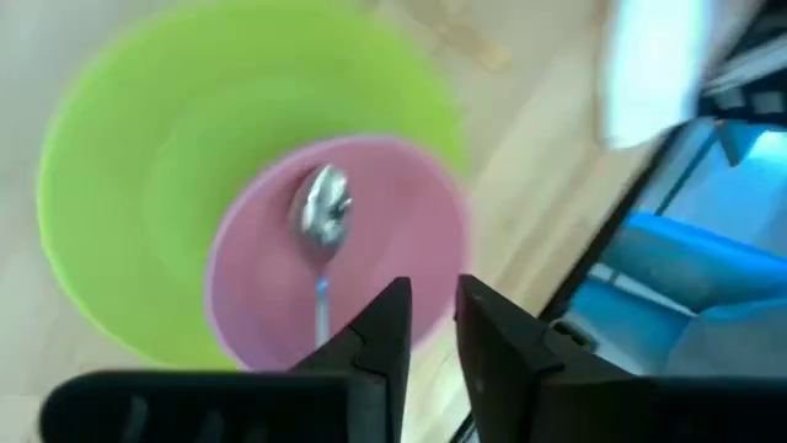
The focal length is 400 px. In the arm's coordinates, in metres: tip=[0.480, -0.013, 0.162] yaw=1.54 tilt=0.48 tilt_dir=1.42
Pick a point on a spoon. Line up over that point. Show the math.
Spoon: at (324, 204)
Where the gripper would land: (298, 171)
Offset right in the picture ≈ 0.014 m
Offset up in the picture ≈ -0.024 m
Picture right, in the arm's axes = (cos(yaw), sin(yaw)) = (cos(1.54), sin(1.54)) = (0.031, 1.000)
Picture up, in the arm's axes = (-sin(yaw), cos(yaw)) = (-1.000, 0.031)
Move = offset right × picture right + offset up × picture up = 0.014 × (0.031, 1.000) + (-0.024) × (-1.000, 0.031) = (0.024, 0.013) m
New position = tip + move = (0.480, -0.013) + (0.024, 0.013) = (0.504, 0.000) m
Length of the move = √(0.024² + 0.013²) = 0.027 m
Lined up before moving (within 0.02 m)? 0.027 ≥ 0.02, so no
